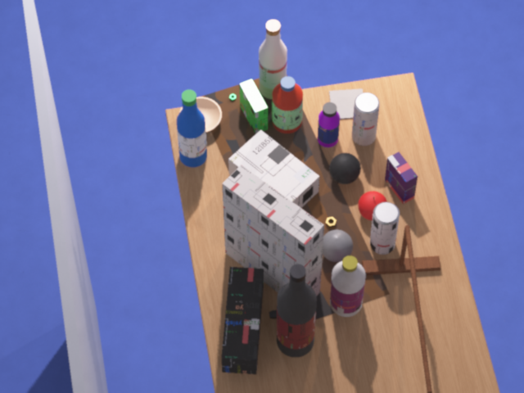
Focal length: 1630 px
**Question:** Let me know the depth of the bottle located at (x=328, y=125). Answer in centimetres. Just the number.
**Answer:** 344

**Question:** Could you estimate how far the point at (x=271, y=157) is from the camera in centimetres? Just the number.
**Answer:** 342

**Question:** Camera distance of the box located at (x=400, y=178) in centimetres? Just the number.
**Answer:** 338

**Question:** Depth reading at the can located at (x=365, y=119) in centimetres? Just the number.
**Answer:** 342

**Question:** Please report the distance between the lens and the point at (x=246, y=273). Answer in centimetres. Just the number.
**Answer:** 328

